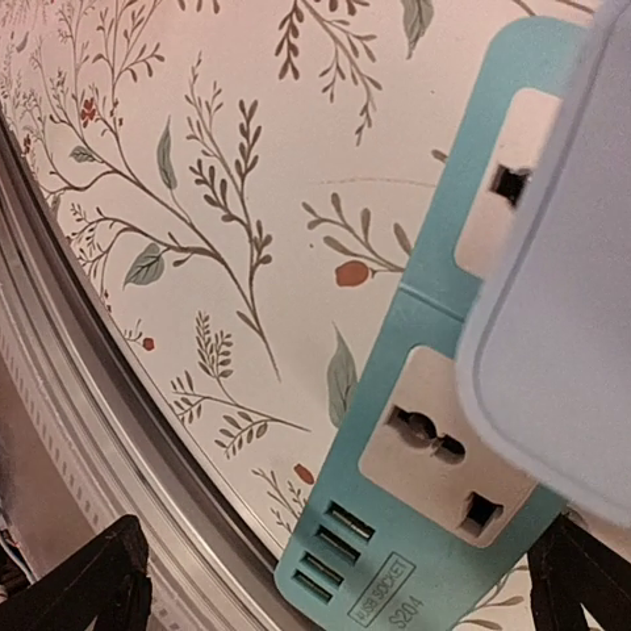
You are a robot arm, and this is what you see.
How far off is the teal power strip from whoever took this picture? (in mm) 97
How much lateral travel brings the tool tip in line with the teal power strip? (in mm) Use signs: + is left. -7
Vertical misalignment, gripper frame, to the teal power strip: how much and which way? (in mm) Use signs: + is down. +9
